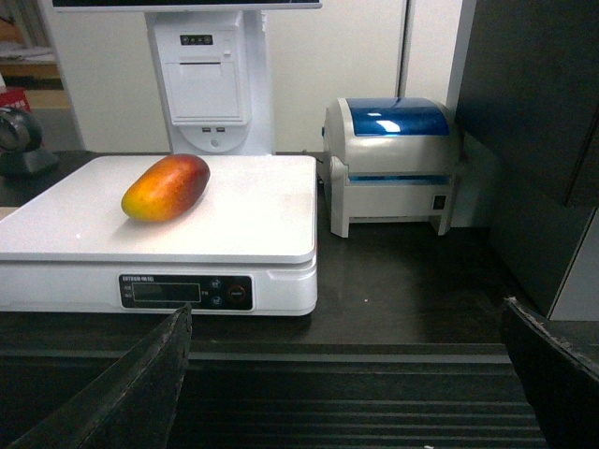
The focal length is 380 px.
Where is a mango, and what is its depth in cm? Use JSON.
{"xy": [166, 187], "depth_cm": 38.6}
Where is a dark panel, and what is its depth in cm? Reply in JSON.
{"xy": [533, 139], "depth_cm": 31.4}
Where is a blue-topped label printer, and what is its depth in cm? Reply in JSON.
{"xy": [392, 164], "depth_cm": 49.1}
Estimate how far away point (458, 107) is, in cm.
49.2
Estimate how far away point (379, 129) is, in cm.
48.7
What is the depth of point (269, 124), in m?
0.663
